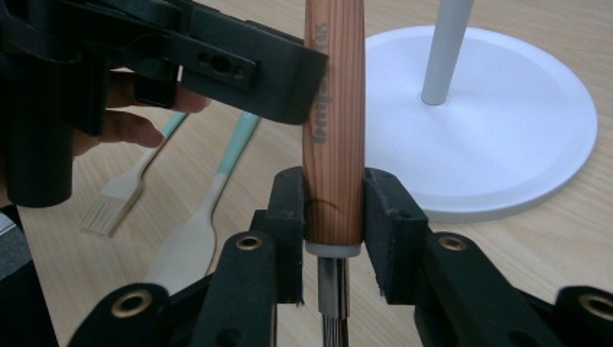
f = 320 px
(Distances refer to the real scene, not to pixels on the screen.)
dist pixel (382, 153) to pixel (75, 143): 19.2 centimetres
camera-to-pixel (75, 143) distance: 17.9 centimetres
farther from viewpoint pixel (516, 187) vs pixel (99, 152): pixel (99, 152)
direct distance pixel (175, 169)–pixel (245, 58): 19.5 centimetres
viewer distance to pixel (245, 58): 9.1 centimetres
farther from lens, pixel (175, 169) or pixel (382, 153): pixel (175, 169)
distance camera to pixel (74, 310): 20.2 centimetres
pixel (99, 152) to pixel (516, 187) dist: 33.7 centimetres
